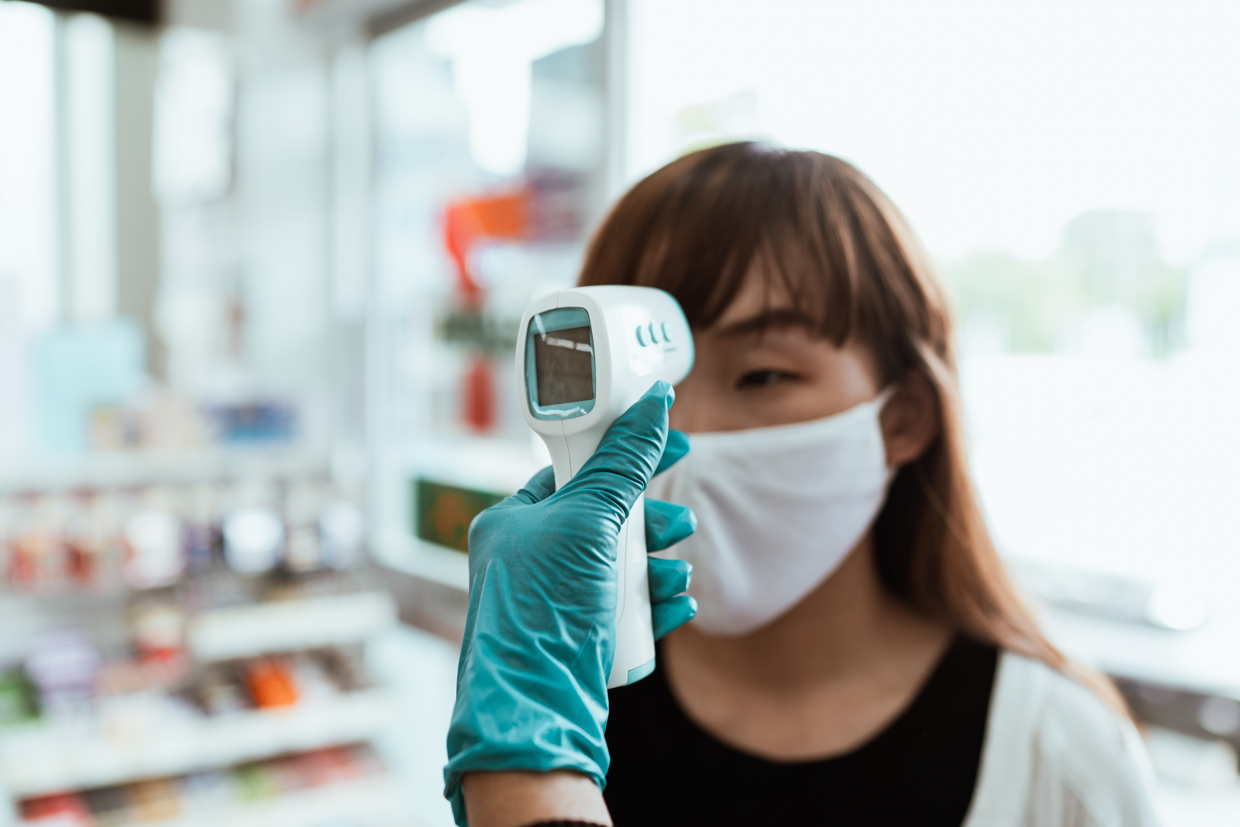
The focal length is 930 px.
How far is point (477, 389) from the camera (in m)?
3.27
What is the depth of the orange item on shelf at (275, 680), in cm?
264.5
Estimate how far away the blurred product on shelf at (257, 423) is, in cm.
283.0
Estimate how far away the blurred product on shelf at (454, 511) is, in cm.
335.9
